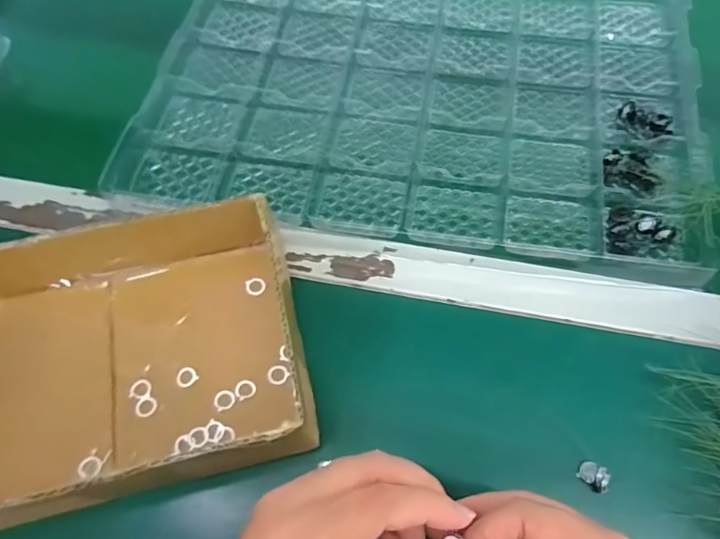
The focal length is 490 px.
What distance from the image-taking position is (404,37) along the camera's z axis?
475 mm

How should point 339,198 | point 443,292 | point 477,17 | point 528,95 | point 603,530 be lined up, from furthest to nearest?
1. point 477,17
2. point 528,95
3. point 339,198
4. point 443,292
5. point 603,530

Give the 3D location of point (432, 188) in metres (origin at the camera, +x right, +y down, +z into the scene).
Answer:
(0.059, -0.062, 0.387)

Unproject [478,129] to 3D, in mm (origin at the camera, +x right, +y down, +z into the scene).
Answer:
(103, -118, 420)

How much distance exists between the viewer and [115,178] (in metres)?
0.40

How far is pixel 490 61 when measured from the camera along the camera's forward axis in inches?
18.03

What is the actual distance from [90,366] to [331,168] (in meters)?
0.22

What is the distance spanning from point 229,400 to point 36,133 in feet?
1.20

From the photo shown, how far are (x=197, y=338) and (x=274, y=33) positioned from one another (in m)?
0.30

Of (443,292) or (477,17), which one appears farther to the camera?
(477,17)

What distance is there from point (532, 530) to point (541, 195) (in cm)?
26.1

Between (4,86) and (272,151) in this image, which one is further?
(4,86)

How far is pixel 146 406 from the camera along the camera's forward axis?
1.078ft

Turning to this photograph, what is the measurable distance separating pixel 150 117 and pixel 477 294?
0.977 ft

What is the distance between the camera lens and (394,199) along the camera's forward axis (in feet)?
1.26

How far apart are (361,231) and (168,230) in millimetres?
127

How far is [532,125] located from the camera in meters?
0.41

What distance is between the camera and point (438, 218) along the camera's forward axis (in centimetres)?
37.2

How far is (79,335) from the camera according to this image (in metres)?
0.35

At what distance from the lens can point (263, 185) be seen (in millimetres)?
399

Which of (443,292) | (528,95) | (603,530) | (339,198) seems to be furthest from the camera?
(528,95)

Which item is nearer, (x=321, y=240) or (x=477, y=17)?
(x=321, y=240)

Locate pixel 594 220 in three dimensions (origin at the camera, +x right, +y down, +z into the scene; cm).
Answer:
(17.7, -3.7, 35.5)
